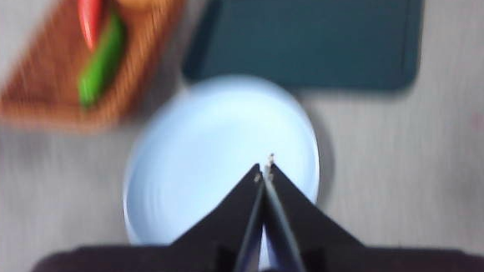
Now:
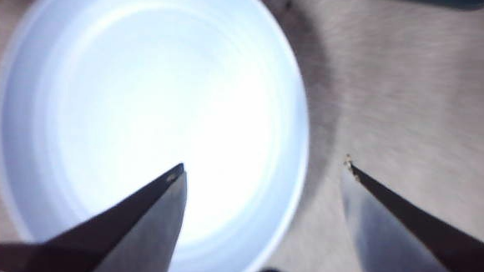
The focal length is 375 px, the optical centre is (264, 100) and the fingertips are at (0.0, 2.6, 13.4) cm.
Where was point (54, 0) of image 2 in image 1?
[171, 116]
